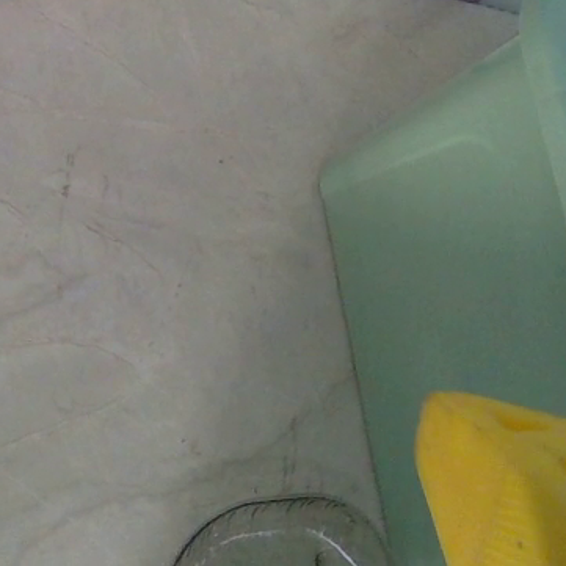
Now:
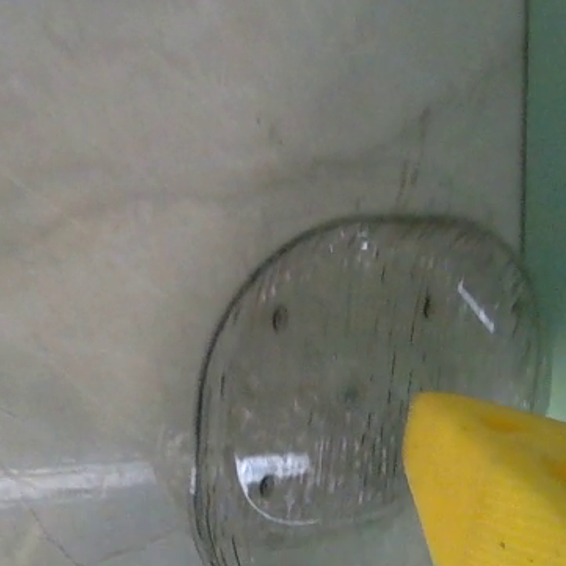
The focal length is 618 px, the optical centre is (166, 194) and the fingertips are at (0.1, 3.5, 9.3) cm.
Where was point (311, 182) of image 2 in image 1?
[221, 478]
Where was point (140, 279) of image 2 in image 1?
[113, 556]
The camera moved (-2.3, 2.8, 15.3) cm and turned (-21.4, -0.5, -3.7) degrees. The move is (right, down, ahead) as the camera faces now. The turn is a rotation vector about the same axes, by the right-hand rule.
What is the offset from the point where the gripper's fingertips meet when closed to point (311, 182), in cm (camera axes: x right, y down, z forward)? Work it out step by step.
In image 1: (221, 478)
Lens distortion: small
Without the rotation = (221, 478) rotated by (21.4, 0.5, 3.7) degrees = (212, 232)
Disparity in x = 212 − 311 = -99 px
Pixels from centre = 212 − 166 = 46 px
Depth = (focal length × move right − pixels from centre × move ahead) / disparity = (618 × (-2.3) − 46 × 15.3) / (-99) = (-1421.4 − 703.8) / (-99) = -2125.2 / (-99) = 21.5 cm
Right of the camera = (x − centre x) × depth / focal length = (311 − 166) × 21.5 / 618 = 5.0 cm
Down from the camera = (y − centre y) × depth / focal length = (182 − 194) × 21.5 / 618 = -0.4 cm
Offset = (right, down, depth) − fingertips = (5.0, -0.4, 21.5) − (0.1, 3.5, 9.3) = (4.9, -3.9, 12.2) cm
Between the fingers? no
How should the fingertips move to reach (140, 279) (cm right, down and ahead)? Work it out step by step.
In image 1: (113, 556)
Lens distortion: small
Without the rotation = (113, 556) rotated by (21.4, 0.5, 3.7) degrees = (111, 288)
Disparity in x = 111 − 140 = -29 px
Pixels from centre = 111 − 166 = -55 px
Depth = (focal length × move right − pixels from centre × move ahead) / disparity = (618 × (-2.3) − (-55) × 15.3) / (-29) = (-1421.4 − (-841.5)) / (-29) = -579.9 / (-29) = 20.0 cm
Right of the camera = (x − centre x) × depth / focal length = (140 − 166) × 20.0 / 618 = -0.8 cm
Down from the camera = (y − centre y) × depth / focal length = (279 − 194) × 20.0 / 618 = 2.8 cm
Offset = (right, down, depth) − fingertips = (-0.8, 2.8, 20.0) − (0.1, 3.5, 9.3) = (-0.9, -0.7, 10.7) cm
Between the fingers? no
